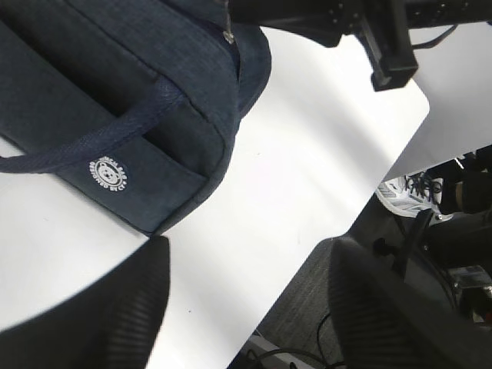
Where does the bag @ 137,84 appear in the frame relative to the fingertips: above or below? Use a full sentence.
The bag @ 137,84 appears above the fingertips in the frame.
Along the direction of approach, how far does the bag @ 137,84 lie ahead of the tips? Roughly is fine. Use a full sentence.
Looking down the gripper's axis, the fingertips are behind the bag @ 137,84 by 5in.
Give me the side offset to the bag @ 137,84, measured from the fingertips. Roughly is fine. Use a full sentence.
The sideways correction needed to align the end effector with the bag @ 137,84 is 3in to the left.
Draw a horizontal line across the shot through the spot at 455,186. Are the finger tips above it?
No.
